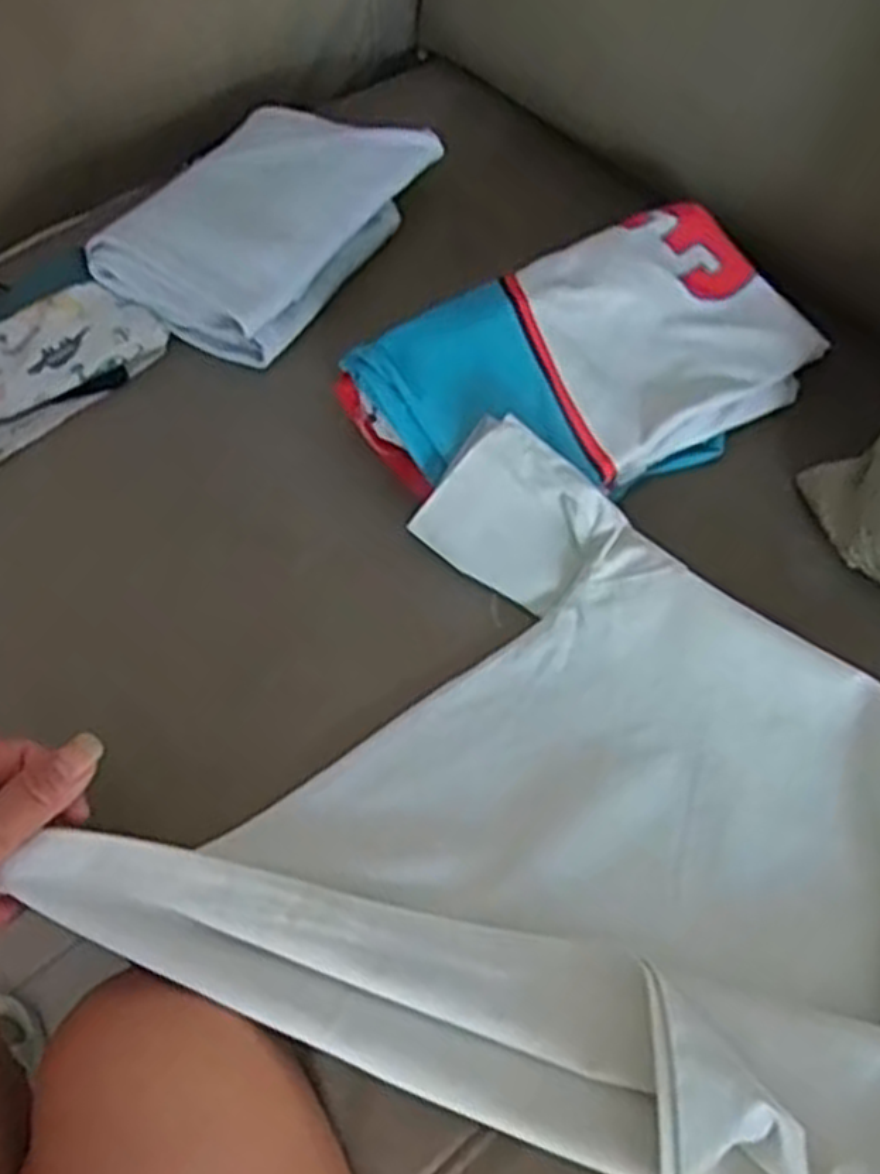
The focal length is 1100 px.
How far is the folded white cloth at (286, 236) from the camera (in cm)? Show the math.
Endpoints: (423, 128), (213, 355)
True size: about 18.8 cm
Size in pixels = sqrt((423 - 213)^2 + (355 - 128)^2) = 309 px
Depth = focal length * true size / size in pixels = 1100 * 18.8 / 309 = 66.9 cm
